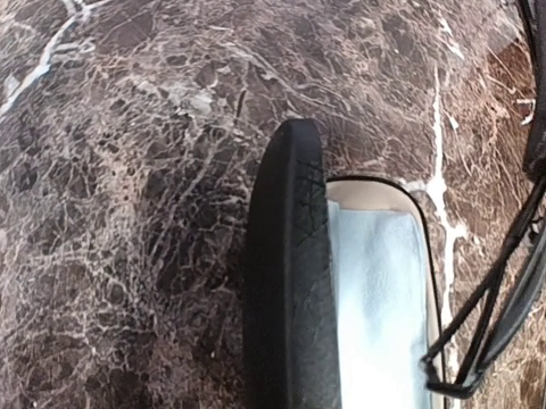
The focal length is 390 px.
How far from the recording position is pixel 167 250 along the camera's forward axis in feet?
0.495

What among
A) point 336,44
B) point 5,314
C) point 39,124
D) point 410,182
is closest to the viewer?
point 5,314

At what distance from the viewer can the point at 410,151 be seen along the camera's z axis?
0.207m

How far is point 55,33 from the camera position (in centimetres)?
17.0

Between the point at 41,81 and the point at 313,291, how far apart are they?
16.2 centimetres

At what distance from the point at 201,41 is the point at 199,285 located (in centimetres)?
12.6

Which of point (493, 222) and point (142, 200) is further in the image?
point (493, 222)

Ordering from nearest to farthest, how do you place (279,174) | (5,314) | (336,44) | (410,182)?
(279,174) → (5,314) → (410,182) → (336,44)

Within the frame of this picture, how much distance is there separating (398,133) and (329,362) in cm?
16.2

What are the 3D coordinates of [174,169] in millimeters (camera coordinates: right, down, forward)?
(-42, -15, 164)

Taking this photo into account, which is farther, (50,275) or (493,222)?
(493,222)

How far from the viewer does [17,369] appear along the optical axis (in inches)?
4.59

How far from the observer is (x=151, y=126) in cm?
16.8

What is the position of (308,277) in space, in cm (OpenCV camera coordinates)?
(0.8, 1.6, 8.4)

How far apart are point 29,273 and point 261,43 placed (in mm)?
162

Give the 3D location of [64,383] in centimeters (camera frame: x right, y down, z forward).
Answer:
(-7.9, 6.5, 12.1)

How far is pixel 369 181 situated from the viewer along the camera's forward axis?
18.5 centimetres

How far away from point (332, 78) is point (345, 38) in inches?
1.54

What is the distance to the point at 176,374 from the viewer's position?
135 millimetres

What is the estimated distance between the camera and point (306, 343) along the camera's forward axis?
3.12 inches

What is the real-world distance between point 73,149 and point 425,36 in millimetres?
244

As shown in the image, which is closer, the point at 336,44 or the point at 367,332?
the point at 367,332

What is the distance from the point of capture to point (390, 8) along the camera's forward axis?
0.256 meters
